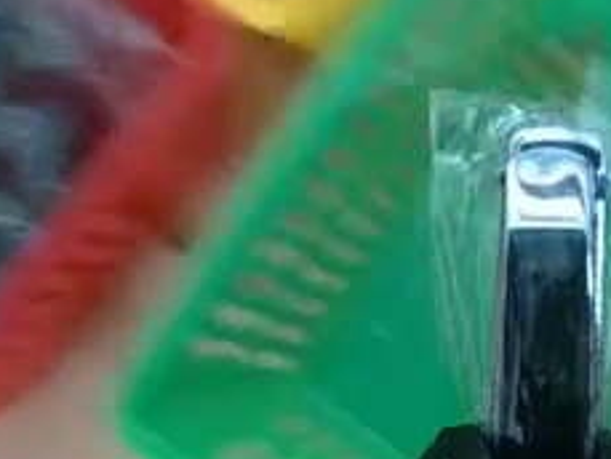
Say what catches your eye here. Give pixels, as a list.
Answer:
- clear wrapper (542, 230)

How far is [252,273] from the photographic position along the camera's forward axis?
16.0 cm

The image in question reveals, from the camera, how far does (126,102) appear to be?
0.19m

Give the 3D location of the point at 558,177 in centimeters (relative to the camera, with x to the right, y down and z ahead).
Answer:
(3.0, -0.6, 9.8)

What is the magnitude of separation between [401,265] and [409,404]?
0.104 ft

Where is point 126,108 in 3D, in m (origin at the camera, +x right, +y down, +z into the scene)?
(-0.036, -0.025, 0.193)

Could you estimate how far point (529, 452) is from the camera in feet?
0.30

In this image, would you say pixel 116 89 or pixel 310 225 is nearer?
pixel 310 225

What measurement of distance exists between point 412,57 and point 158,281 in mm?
87

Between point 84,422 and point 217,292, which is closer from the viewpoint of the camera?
point 217,292

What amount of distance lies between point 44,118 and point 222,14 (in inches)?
2.33

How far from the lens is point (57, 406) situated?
0.22 m

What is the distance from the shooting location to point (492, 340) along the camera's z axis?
96mm

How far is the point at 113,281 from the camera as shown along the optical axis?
21.0cm

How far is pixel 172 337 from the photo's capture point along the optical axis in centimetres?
15.3

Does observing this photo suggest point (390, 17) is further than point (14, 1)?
No

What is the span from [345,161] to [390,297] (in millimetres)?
45

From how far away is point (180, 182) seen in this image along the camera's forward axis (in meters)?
0.20
